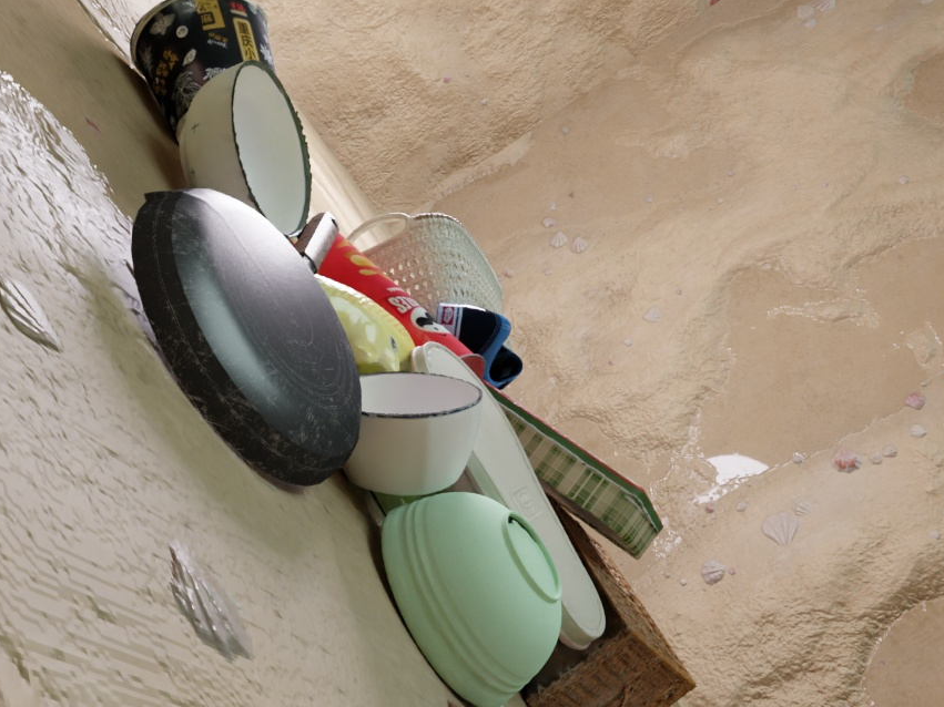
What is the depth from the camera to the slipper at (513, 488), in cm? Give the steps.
Edge pixels: (433, 342), (590, 645)
True size parallel to the image plane ≈ 27.6 cm
Apparent size = √((590 - 433)² + (645 - 342)²) = 341 px
Focal length ≈ 1020 px
Distance = focal length · true size / apparent size = 1020 · 27.6 / 341 = 82.6 cm
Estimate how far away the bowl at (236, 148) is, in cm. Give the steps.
Edge pixels: (259, 62), (259, 212)
True size parallel to the image plane ≈ 12.8 cm
Apparent size = 212 - 62 = 150 px
Distance = focal length · true size / apparent size = 1020 · 12.8 / 150 = 87.0 cm
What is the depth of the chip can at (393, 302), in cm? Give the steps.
Edge pixels: (329, 247), (483, 378)
True size parallel to the image plane ≈ 19.8 cm
Apparent size = √((483 - 329)² + (378 - 247)²) = 202 px
Distance = focal length · true size / apparent size = 1020 · 19.8 / 202 = 100.0 cm
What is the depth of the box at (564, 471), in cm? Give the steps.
Edge pixels: (491, 396), (660, 519)
True size parallel to the image plane ≈ 19.8 cm
Apparent size = √((660 - 491)² + (519 - 396)²) = 209 px
Distance = focal length · true size / apparent size = 1020 · 19.8 / 209 = 96.6 cm
